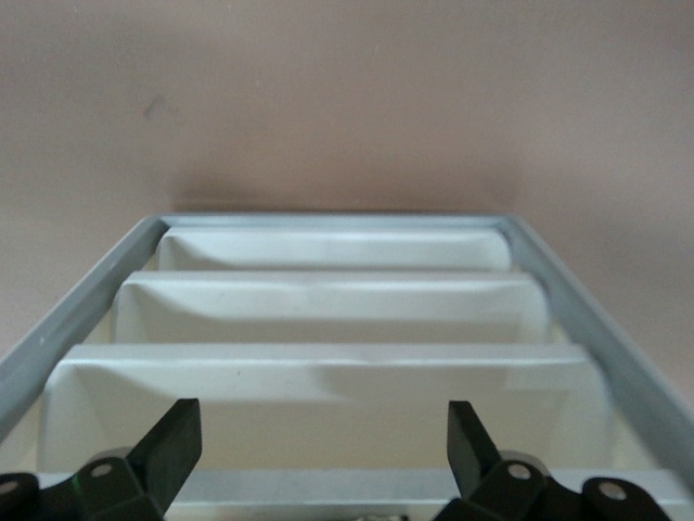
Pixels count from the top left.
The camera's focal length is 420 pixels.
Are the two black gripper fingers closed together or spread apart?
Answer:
The two black fingers are spread apart.
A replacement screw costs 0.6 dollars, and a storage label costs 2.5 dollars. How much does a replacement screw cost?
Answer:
A replacement screw costs 0.6 dollars.
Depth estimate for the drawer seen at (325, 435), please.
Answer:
214 mm
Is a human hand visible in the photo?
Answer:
No, there isn't one.
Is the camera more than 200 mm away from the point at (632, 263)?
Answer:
Yes
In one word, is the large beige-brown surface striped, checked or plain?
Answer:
Plain
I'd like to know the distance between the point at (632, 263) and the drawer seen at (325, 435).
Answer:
296 mm
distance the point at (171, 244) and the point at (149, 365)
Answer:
133 mm
